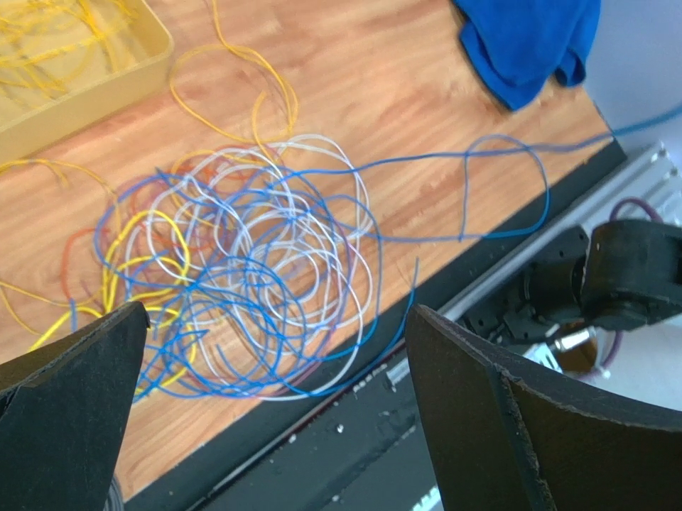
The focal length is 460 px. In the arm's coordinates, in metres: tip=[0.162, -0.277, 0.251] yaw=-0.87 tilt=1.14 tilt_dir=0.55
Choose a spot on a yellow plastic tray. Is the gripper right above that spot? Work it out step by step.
Yellow plastic tray: at (17, 125)
Going straight down, the gripper lands at: (186, 349)
Error right in the image ≈ -0.131 m
Error up in the image ≈ 0.144 m
Image right, in the arm's axes = (cos(yaw), sin(yaw)) = (cos(-0.87), sin(-0.87)) = (0.645, -0.764)
Image up, in the arm's axes = (-sin(yaw), cos(yaw)) = (0.764, 0.645)
Move = error right × image right + error up × image up = -0.131 × (0.645, -0.764) + 0.144 × (0.764, 0.645) = (0.026, 0.193) m
New position = tip + move = (0.162, -0.277) + (0.026, 0.193) = (0.188, -0.084) m
Length of the move = √(0.026² + 0.193²) = 0.195 m
Lined up (within 0.02 m)? 0.195 ≥ 0.02, so no
